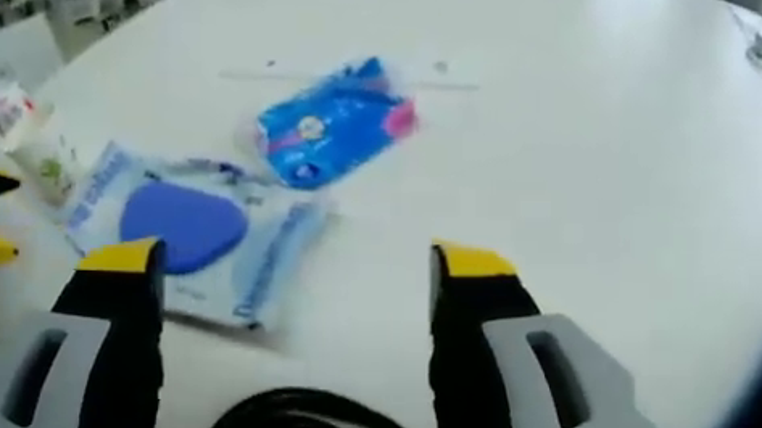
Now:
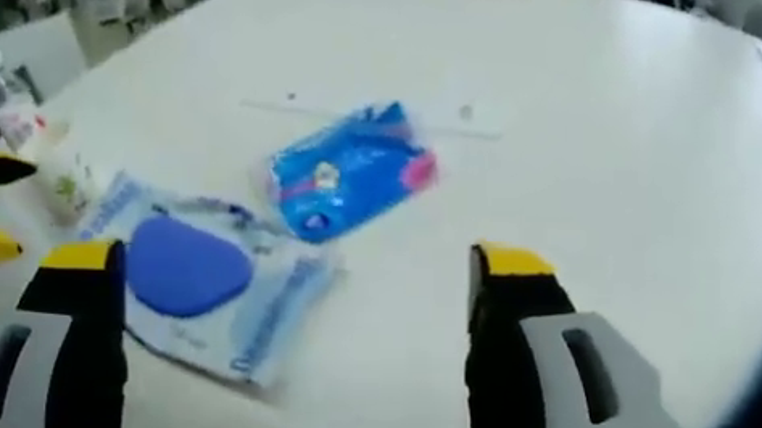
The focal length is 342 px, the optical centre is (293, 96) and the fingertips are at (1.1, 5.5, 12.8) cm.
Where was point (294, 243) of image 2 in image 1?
[285, 192]
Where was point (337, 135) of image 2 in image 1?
[319, 92]
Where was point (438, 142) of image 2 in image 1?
[416, 94]
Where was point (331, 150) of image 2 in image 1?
[314, 104]
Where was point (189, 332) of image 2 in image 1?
[189, 287]
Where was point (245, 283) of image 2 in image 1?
[241, 235]
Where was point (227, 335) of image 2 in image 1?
[228, 284]
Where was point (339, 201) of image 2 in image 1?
[325, 152]
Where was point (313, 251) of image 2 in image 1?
[304, 197]
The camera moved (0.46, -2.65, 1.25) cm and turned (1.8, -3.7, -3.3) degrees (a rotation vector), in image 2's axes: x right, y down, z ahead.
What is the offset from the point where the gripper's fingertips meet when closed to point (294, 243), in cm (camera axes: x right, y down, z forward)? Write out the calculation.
Match in image 1: (285, 192)
Lens distortion: too large to triangulate
Depth ≈ 21.8 cm
Right of the camera ≈ 0.0 cm
Down from the camera ≈ 10.1 cm
From the fingertips = (right, down, depth) − fingertips = (0.0, 10.1, 21.8) − (1.1, 5.5, 12.8) = (-1.1, 4.6, 9.0) cm
Would closing now pinch that exact spot? no
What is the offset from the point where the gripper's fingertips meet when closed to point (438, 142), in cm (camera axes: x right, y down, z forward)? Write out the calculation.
Match in image 1: (416, 94)
Lens distortion: too large to triangulate
Depth ≈ 29.1 cm
Right of the camera ≈ 13.3 cm
Down from the camera ≈ 4.3 cm
From the fingertips = (right, down, depth) − fingertips = (13.3, 4.3, 29.1) − (1.1, 5.5, 12.8) = (12.2, -1.2, 16.3) cm
Would closing now pinch that exact spot? no
